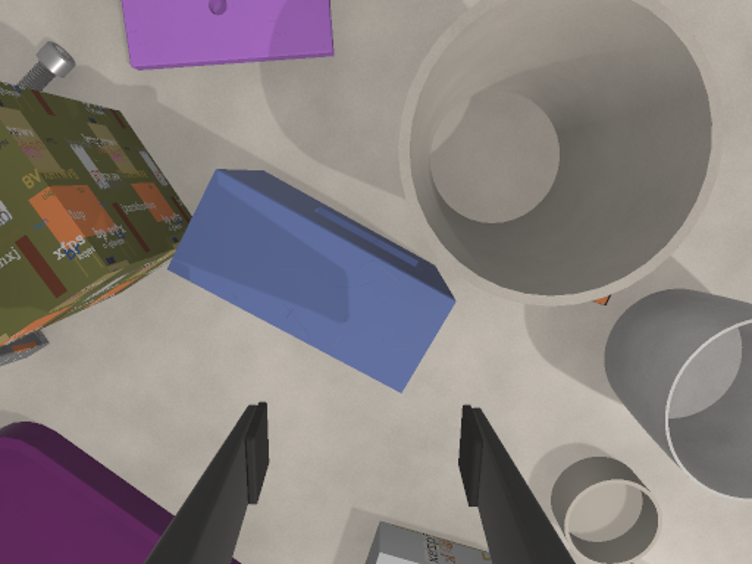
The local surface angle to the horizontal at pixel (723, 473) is 88°.
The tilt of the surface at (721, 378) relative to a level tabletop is 0°.
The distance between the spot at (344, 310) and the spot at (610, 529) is 184 mm.
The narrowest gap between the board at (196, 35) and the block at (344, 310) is 44 mm.
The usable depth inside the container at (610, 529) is 15 mm.
